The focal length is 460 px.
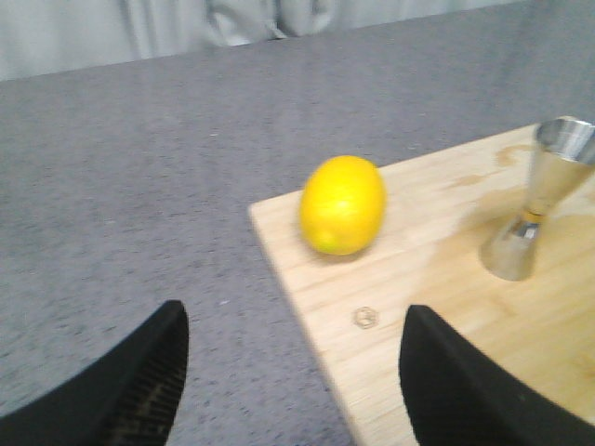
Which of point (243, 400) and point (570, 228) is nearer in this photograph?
point (243, 400)

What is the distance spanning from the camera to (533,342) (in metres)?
0.31

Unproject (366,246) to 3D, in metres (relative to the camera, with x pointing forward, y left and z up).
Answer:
(0.364, -0.055, -0.034)

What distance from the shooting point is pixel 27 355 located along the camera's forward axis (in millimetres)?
309

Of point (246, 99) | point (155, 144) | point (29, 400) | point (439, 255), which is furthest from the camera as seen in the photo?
point (246, 99)

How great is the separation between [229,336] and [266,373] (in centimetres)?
3.8

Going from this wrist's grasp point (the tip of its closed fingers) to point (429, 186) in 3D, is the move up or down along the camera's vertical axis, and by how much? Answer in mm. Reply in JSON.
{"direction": "up", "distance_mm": 49}

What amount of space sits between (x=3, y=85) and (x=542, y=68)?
0.68m

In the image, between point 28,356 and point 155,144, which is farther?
point 155,144

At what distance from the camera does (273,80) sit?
57.8 cm

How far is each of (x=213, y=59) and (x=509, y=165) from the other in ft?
1.28

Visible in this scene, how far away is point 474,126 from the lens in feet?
1.71

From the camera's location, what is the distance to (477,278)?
0.35 meters

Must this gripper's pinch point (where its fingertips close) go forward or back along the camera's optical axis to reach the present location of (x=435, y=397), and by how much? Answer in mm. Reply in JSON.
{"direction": "back", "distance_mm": 22}

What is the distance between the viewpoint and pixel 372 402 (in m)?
0.28

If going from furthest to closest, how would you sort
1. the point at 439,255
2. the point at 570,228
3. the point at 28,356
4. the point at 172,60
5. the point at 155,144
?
the point at 172,60 → the point at 155,144 → the point at 570,228 → the point at 439,255 → the point at 28,356

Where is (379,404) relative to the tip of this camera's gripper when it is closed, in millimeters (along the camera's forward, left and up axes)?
(160, -49, -87)

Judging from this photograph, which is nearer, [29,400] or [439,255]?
[29,400]

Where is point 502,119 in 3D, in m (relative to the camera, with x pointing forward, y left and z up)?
(0.533, -0.236, 0.098)

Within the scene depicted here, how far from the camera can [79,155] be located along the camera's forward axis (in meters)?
0.46

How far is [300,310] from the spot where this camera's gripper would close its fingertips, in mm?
208

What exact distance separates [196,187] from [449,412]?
37.1 centimetres

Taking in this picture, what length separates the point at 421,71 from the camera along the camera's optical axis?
0.61m

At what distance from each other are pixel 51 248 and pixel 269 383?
21.1cm

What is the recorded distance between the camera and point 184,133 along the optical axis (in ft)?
1.62

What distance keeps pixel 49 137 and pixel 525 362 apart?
0.47 m

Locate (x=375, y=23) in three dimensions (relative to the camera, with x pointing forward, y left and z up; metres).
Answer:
(0.727, -0.122, 0.285)
